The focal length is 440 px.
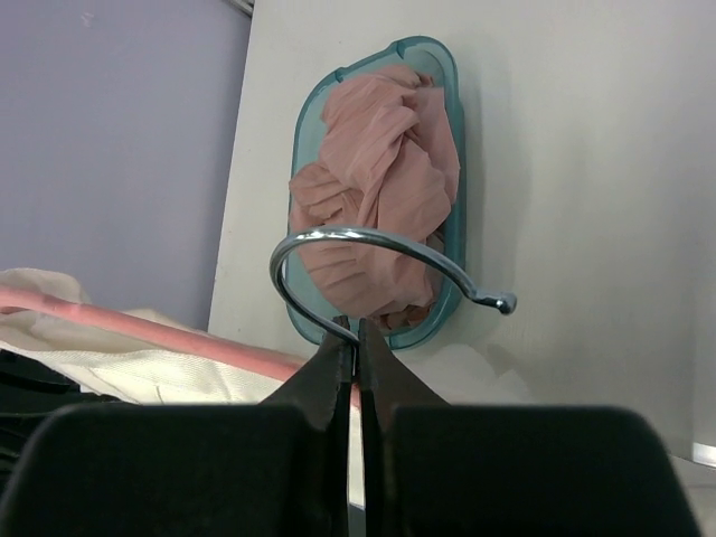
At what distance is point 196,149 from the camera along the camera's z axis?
847 millimetres

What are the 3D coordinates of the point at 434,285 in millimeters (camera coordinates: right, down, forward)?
(72, 13, 441)

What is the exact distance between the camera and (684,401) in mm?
374

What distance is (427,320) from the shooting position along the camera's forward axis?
447 millimetres

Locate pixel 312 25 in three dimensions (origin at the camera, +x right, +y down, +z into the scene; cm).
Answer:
(-8.8, -43.7, 76.5)

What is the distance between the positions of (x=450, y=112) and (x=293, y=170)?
0.240 meters

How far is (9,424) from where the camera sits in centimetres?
28.6

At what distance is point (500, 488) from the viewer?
31 mm

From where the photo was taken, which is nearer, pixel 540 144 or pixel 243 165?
pixel 540 144

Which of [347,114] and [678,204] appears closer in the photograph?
[678,204]

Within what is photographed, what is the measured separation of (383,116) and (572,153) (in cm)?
20.7

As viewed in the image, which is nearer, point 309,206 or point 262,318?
point 309,206

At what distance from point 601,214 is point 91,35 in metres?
0.791

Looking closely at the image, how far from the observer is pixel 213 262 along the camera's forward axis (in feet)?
2.908

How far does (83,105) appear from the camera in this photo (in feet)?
2.257

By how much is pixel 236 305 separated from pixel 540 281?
1.756ft

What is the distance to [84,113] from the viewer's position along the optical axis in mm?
690

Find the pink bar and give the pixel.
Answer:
[168,336]
